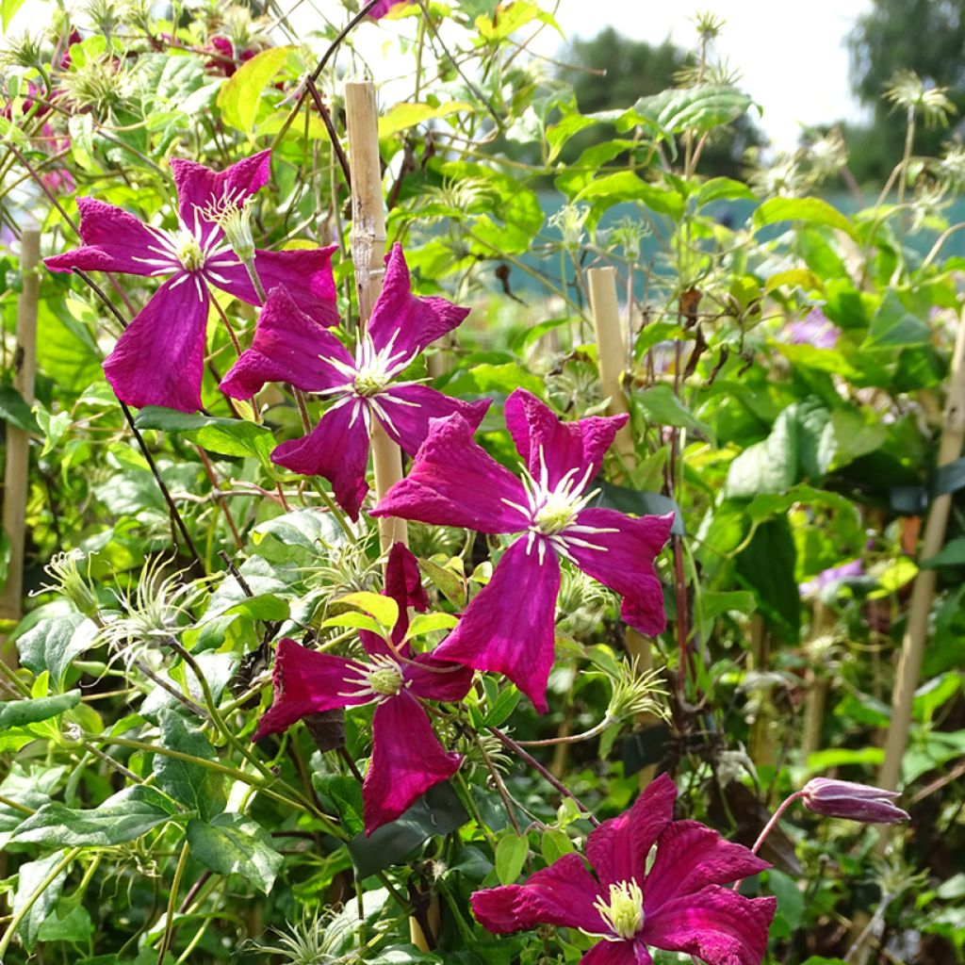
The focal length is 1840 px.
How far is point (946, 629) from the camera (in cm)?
96.7
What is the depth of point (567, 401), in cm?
76.8
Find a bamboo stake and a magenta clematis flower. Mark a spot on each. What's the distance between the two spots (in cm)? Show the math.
Bamboo stake: at (626, 437), depth ≈ 76.5 cm
Magenta clematis flower: at (544, 536), depth ≈ 55.7 cm
Difference across the image ≈ 5.4 cm
Depth difference = 76.5 - 55.7 = 20.8 cm
Distance = √(difference across the image² + depth difference²) = √(5.4² + 20.8²) = 21.5 cm
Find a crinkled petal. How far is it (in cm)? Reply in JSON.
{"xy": [512, 619], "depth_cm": 53.9}
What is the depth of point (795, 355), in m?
0.967
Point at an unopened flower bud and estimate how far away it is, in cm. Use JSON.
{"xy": [852, 801], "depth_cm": 59.1}
